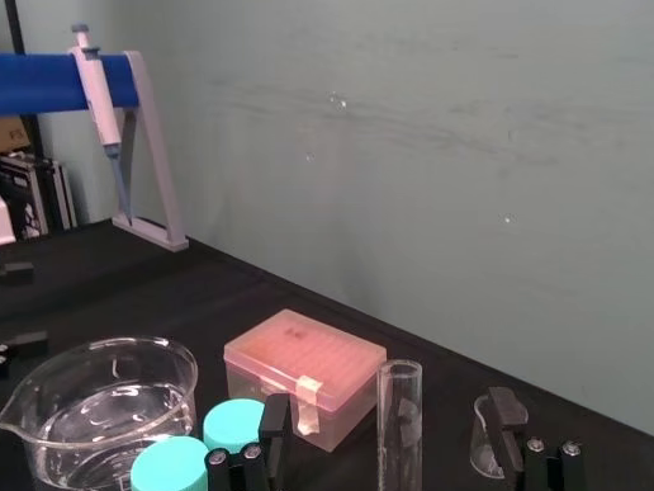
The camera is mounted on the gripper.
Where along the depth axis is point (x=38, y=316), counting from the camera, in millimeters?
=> Its depth is about 583 millimeters.
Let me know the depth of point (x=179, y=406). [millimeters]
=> 272 millimeters.
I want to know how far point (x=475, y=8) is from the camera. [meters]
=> The camera is 0.673 meters from point (x=475, y=8).
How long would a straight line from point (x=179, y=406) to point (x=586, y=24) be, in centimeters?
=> roughly 62.6 centimeters
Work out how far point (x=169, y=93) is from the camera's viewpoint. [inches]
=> Looks like 47.4 inches.
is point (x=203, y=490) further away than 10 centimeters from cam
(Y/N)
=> Y
